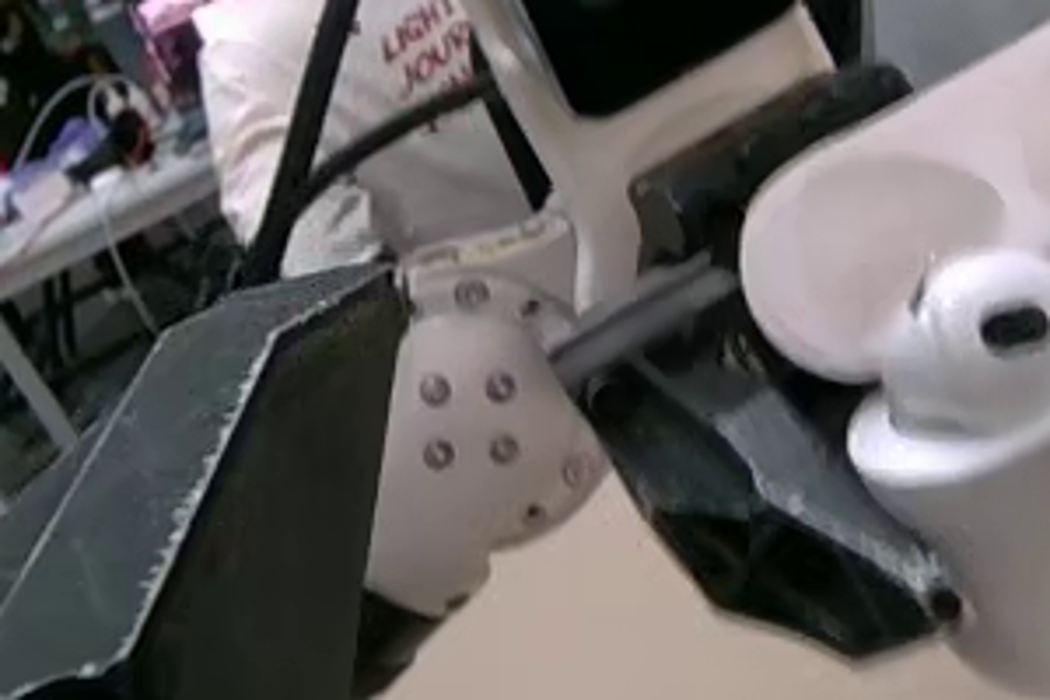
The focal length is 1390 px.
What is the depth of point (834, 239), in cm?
12.6
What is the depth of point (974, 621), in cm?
11.9
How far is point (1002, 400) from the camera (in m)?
0.114
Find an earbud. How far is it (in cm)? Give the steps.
Position in the image: (992, 348)
Edge pixels: (994, 250), (994, 428)
Span in the image = 428 − 250 = 178 px
Physical span ≈ 1.5 cm
Distance from the camera = focal length × physical span / span in the image = 1390 × 1.5 / 178 = 11.7 cm
